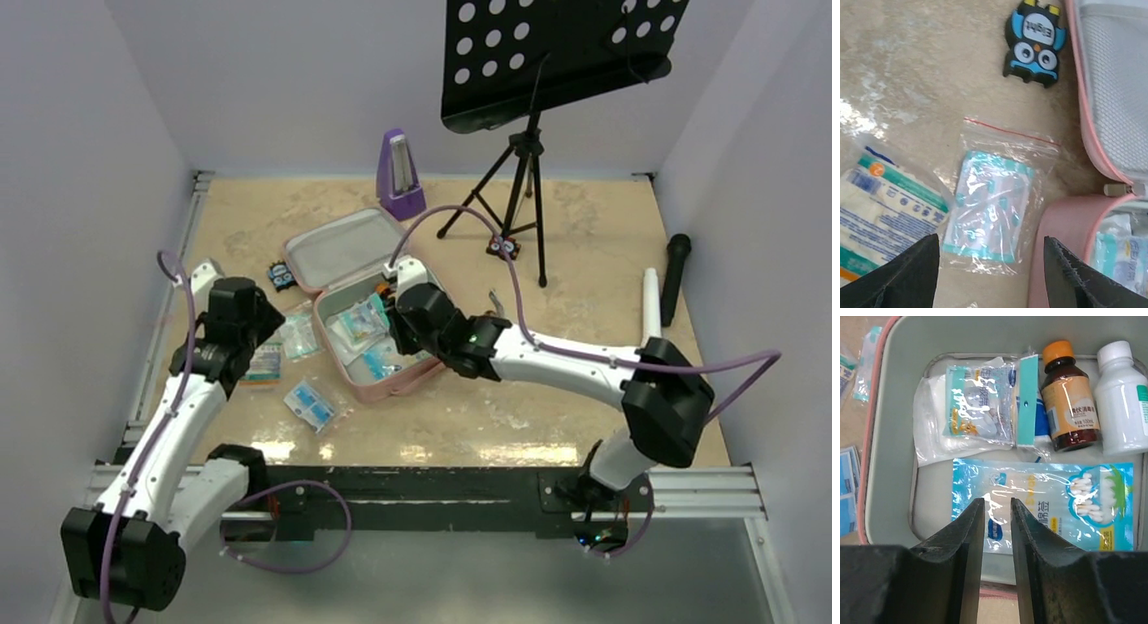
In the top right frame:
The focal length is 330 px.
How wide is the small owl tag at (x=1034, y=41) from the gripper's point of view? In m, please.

0.053m.

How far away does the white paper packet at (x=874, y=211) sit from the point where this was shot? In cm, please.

24.0cm.

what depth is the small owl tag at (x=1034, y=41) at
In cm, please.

28.2cm.

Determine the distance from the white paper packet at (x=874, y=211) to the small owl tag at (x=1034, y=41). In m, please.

0.195m.

